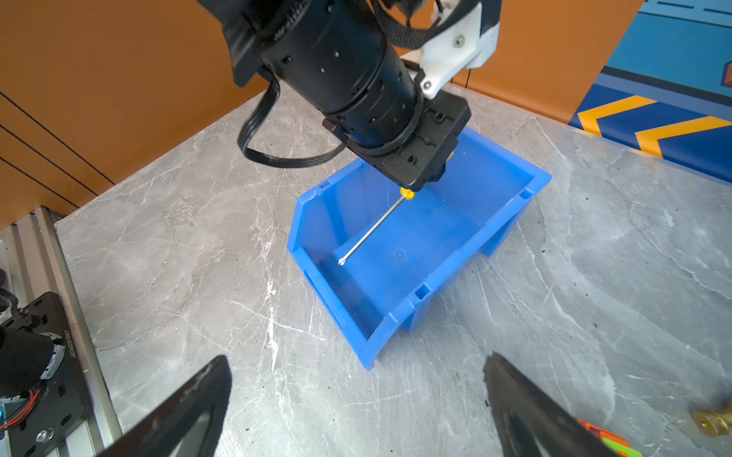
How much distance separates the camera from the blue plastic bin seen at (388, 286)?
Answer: The blue plastic bin seen at (388, 286) sits about 32.3 cm away.
